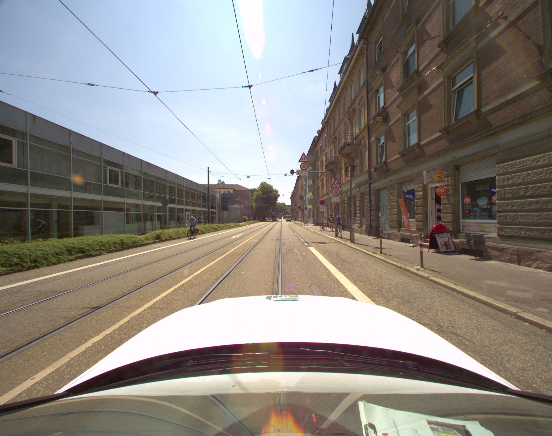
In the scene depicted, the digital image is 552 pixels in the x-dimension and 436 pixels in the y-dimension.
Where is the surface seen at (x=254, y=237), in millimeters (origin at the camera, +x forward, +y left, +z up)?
(16185, 2002, -1624)

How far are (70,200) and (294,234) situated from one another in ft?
54.3

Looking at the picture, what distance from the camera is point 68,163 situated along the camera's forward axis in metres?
13.0

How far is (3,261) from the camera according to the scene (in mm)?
6231

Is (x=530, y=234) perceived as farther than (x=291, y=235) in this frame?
No

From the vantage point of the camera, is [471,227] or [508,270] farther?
[471,227]

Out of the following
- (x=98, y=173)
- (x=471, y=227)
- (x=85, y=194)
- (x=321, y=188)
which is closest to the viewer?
(x=471, y=227)

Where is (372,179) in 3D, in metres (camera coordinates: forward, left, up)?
(15.09, -6.74, 2.71)

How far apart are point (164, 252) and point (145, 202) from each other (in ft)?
43.8

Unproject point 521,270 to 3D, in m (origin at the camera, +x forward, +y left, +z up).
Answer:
(5.29, -6.20, -1.35)

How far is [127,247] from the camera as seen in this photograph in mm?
10824

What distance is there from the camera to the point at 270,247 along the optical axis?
11.0 meters

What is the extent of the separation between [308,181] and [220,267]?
44448mm

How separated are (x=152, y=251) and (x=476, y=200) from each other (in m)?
13.7

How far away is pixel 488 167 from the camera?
6825 mm

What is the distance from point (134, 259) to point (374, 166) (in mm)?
14671

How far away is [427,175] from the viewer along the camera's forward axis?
822cm

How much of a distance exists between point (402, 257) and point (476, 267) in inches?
78.0

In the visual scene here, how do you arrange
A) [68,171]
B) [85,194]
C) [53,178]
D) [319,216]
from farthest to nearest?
[319,216] > [85,194] > [68,171] > [53,178]

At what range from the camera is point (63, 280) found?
5359 millimetres

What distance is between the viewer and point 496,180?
630 centimetres

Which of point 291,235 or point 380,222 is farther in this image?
point 291,235

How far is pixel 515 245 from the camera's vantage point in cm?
588
